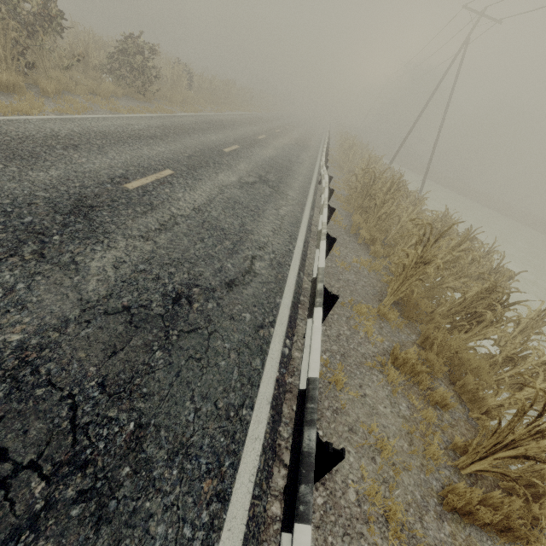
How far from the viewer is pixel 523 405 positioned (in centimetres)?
288

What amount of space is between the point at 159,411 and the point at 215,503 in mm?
856

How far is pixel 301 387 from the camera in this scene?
2.50m

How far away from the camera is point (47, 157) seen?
17.1 feet

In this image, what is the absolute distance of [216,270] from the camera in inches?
171

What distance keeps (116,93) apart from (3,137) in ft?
29.4

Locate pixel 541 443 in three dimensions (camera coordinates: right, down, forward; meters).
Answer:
(2.66, 1.69, 2.71)

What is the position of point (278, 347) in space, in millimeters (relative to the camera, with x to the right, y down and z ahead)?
(74, 992, 3629)

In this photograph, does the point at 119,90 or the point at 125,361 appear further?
the point at 119,90

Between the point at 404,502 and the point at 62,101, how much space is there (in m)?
13.1

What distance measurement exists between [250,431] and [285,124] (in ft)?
94.8

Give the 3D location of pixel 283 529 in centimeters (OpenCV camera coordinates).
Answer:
(6, 155, 165)

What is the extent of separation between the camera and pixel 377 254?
7938mm

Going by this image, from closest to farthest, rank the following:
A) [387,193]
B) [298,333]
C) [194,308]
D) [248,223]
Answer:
[194,308]
[298,333]
[248,223]
[387,193]

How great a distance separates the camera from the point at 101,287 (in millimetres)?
3229

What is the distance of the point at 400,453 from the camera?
10.6 ft

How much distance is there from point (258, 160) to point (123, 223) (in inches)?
307

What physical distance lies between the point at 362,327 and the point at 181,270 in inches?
129

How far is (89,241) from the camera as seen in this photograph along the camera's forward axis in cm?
377

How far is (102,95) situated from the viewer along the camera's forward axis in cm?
1096

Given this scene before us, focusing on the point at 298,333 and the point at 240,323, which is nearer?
the point at 240,323

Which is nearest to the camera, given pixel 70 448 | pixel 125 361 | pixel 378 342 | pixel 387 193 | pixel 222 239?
pixel 70 448
